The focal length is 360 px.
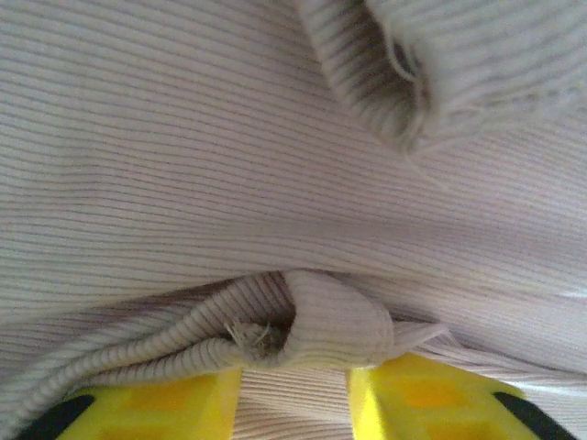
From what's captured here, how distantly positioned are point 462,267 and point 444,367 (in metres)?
0.023

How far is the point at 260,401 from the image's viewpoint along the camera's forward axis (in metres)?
0.110

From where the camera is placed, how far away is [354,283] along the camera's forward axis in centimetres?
8.6

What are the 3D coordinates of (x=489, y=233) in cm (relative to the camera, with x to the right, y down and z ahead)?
(4.8, 0.3, 8.5)

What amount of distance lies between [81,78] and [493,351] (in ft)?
0.409

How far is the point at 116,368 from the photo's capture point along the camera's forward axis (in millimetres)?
75

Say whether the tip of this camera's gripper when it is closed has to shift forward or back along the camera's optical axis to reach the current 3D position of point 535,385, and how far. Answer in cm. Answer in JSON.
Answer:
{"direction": "forward", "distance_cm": 2.1}

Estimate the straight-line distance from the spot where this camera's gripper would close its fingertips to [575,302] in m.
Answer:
0.081

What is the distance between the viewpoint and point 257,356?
3.16 inches

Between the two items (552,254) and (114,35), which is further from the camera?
(552,254)

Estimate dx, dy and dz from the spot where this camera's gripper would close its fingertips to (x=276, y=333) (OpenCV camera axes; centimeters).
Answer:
(-0.3, -1.0, -1.0)

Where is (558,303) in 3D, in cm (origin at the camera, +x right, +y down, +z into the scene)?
(7.6, 2.3, 10.0)

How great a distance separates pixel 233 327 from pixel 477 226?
61 mm

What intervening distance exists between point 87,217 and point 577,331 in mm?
133

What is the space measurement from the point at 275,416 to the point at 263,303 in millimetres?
56

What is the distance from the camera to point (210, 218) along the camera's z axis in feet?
0.242

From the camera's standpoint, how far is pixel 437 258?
0.081m

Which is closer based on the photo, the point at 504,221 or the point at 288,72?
the point at 288,72

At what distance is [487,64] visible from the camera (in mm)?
59

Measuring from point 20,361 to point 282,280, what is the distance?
62 mm

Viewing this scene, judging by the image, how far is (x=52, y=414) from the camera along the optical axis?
0.188ft

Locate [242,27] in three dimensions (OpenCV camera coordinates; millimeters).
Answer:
(-7, -30, 55)

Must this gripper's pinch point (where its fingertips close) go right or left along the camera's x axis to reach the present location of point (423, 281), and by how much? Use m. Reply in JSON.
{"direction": "right", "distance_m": 0.032}

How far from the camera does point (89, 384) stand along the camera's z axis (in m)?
0.066
